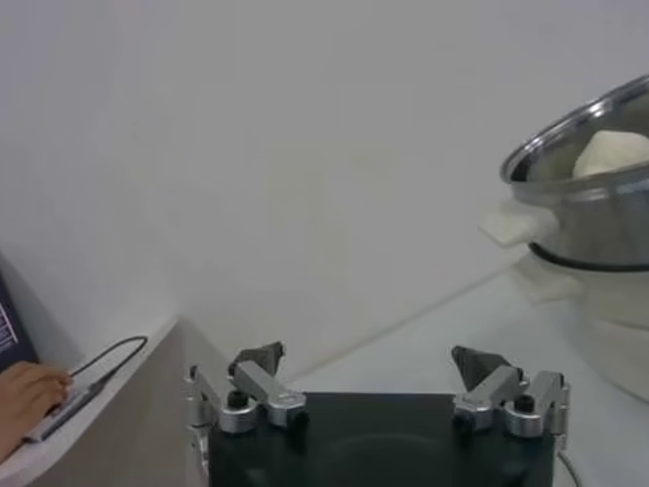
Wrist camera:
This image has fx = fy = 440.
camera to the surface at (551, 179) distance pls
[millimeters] 435
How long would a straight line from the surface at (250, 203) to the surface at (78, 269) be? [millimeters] 313
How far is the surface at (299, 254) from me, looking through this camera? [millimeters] 711
